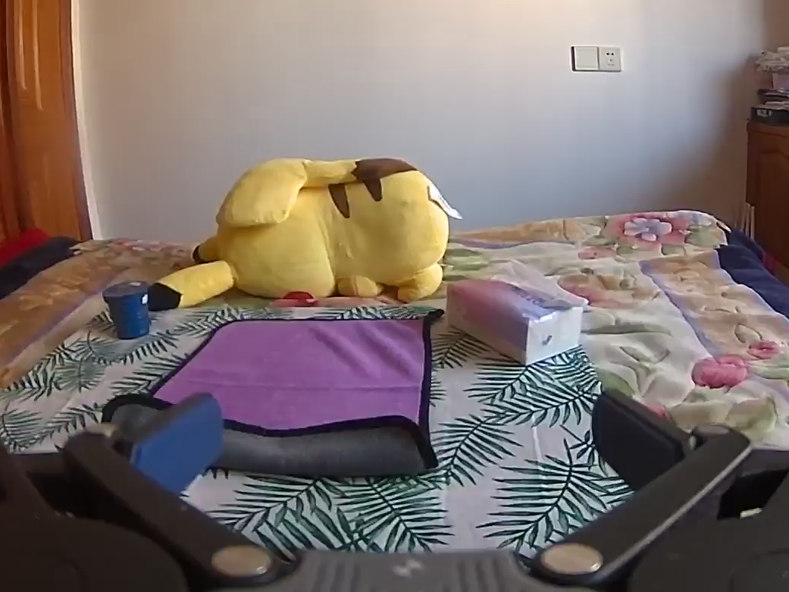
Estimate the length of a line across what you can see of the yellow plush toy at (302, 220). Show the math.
True span ~ 21.5 cm
Edge pixels: (300, 159), (305, 292)
Span in pixels = sqrt((305 - 300)**2 + (292 - 159)**2) = 133 px
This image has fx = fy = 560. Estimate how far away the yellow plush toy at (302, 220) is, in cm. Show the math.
Distance from the camera = focal length * true span / span in pixels = 560 * 21.5 / 133 = 90.5 cm
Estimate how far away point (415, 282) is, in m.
0.89
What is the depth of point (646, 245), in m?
1.02
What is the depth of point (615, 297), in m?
0.81
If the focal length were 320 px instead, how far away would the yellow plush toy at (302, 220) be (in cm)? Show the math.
Distance from the camera = focal length * true span / span in pixels = 320 * 21.5 / 133 = 51.7 cm
